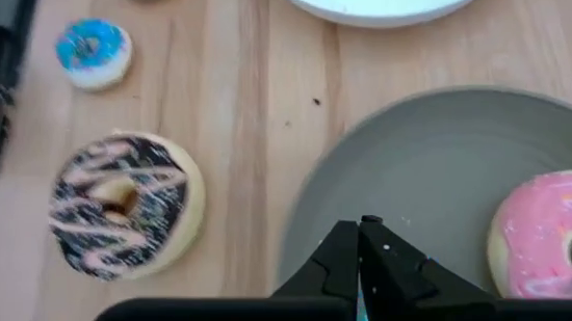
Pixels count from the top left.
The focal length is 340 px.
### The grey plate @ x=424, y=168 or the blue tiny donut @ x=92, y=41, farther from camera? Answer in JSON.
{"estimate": "blue tiny donut"}

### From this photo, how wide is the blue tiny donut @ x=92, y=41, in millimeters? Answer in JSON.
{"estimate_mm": 43}

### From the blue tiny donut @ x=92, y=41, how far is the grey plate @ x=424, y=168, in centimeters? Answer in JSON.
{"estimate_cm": 22.8}

